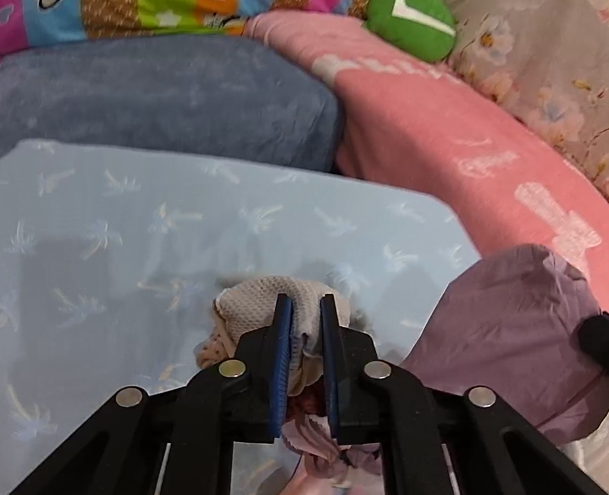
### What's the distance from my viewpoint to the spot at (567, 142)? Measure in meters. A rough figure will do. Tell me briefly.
0.82 m from the camera.

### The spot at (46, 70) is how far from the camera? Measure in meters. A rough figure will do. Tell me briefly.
Approximately 0.43 m.

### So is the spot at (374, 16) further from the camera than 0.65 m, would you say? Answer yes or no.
Yes.

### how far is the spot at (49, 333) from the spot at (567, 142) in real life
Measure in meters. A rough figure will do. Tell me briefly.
approx 1.29 m

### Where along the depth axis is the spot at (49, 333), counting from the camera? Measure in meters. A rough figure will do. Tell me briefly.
Looks like 0.21 m.

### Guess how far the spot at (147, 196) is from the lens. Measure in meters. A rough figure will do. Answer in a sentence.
The spot at (147, 196) sits about 0.34 m away.

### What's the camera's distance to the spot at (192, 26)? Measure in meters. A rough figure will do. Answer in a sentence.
The depth is 0.71 m.

